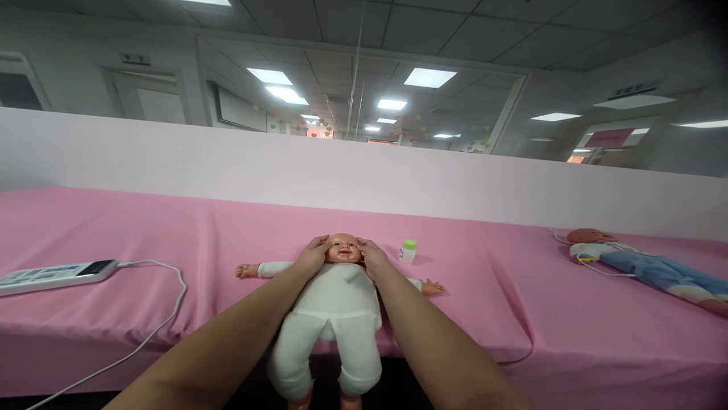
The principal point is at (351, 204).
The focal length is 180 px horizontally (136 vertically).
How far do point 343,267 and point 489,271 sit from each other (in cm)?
47.4

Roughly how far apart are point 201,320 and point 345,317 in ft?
0.891

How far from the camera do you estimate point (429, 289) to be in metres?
0.433

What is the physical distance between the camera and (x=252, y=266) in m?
0.460

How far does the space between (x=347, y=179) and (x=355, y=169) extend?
4.40 inches

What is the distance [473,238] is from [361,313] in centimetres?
72.9

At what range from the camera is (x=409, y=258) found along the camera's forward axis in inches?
22.10

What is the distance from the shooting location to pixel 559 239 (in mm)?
972

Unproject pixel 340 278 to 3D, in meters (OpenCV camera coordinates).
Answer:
(-0.024, 0.210, 0.388)

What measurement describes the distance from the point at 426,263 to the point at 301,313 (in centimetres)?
41.5

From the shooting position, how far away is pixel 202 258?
0.506 metres

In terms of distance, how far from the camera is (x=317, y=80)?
2.649m

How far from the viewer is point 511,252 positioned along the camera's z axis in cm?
72.4

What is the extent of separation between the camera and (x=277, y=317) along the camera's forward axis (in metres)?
0.304

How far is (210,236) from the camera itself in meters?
0.620

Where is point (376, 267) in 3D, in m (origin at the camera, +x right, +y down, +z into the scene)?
(0.055, 0.189, 0.410)

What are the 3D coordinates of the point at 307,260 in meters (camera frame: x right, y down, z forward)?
(-0.097, 0.162, 0.397)
